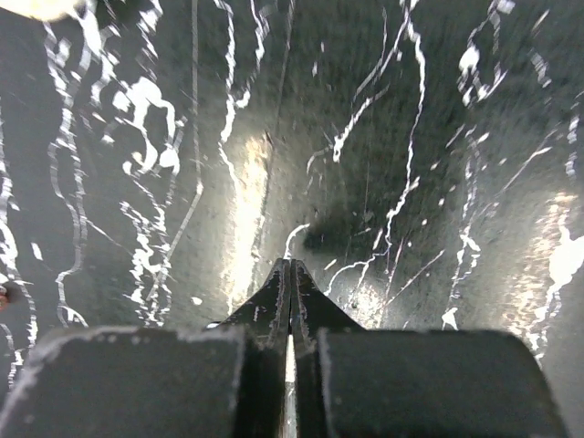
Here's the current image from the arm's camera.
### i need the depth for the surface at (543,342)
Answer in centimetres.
15.0 centimetres

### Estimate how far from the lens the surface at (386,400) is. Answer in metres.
0.030 metres

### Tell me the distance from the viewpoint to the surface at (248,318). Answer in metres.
0.086 metres

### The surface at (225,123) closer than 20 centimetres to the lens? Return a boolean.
true

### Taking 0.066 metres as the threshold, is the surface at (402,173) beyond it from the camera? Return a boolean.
true

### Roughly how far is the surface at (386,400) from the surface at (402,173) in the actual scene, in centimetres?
12.4 centimetres

